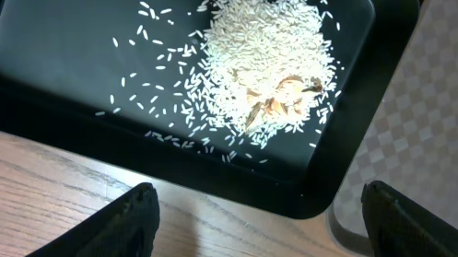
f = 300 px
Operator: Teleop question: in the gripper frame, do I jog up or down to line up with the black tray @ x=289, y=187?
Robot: Down.
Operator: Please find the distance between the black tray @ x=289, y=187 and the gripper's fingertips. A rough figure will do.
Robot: About 16 centimeters.
